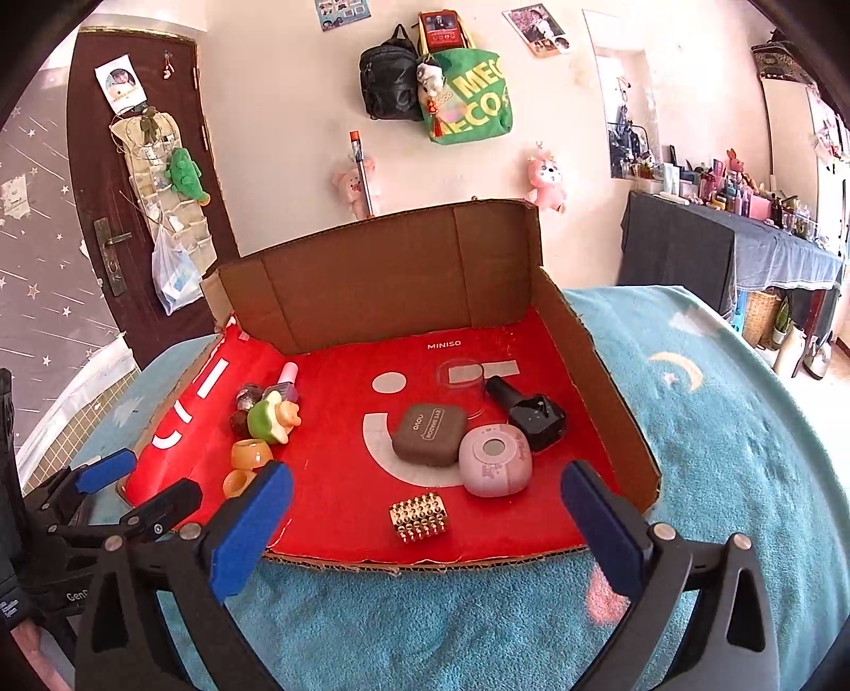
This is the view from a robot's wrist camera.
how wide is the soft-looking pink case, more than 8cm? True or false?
False.
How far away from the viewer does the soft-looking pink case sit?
19.1cm.
